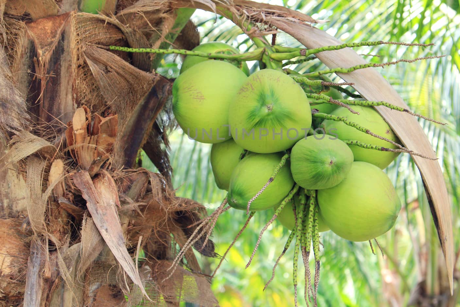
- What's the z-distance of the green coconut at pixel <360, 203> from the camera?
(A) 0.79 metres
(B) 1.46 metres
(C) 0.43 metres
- (B) 1.46 metres
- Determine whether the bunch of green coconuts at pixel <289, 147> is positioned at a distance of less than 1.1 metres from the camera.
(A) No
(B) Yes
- (A) No
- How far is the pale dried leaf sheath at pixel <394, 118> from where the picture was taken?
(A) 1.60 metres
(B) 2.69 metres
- (A) 1.60 metres
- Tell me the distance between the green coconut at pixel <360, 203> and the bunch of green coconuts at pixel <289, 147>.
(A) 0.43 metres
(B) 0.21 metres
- (B) 0.21 metres
